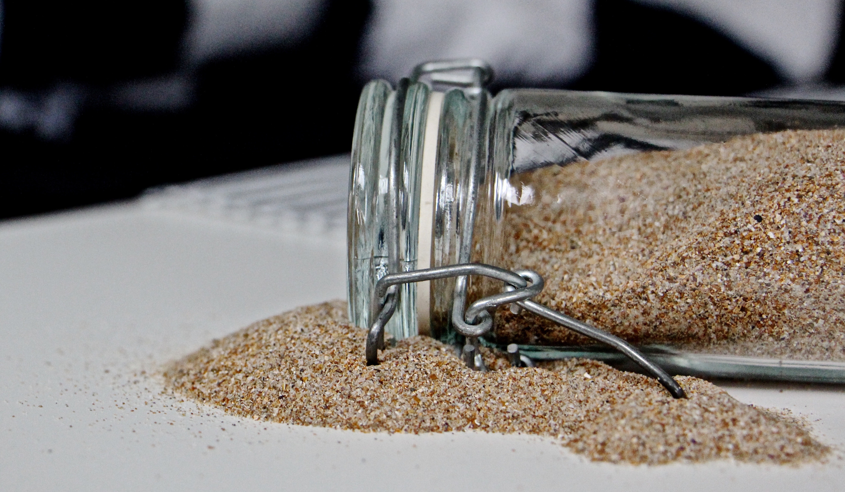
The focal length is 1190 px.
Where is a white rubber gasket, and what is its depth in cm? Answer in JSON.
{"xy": [427, 211], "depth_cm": 22.4}
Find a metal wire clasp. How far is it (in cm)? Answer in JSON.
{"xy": [484, 316], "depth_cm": 21.8}
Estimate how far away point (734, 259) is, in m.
0.216
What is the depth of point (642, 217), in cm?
22.5
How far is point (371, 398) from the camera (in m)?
0.209
